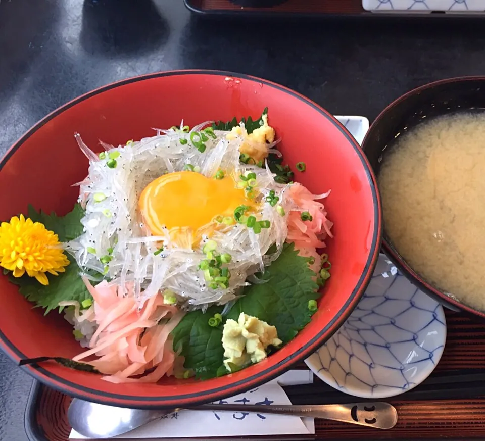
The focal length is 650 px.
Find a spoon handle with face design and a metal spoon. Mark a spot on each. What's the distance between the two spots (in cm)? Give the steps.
Spoon handle with face design: pixel (324, 412), depth ≈ 32.0 cm
Metal spoon: pixel (136, 418), depth ≈ 31.5 cm
Difference across the image ≈ 9.2 cm
Depth difference = 32.0 − 31.5 = 0.5 cm
Straight-line distance = √(difference across the image² + depth difference²) = √(9.2² + 0.5²) = 9.2 cm
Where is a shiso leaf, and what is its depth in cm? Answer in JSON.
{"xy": [254, 303], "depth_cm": 31.0}
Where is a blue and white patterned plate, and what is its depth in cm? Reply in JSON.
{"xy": [384, 340], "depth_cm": 35.2}
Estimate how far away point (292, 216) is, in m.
0.333
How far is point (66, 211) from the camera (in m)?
0.353
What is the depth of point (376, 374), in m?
0.337
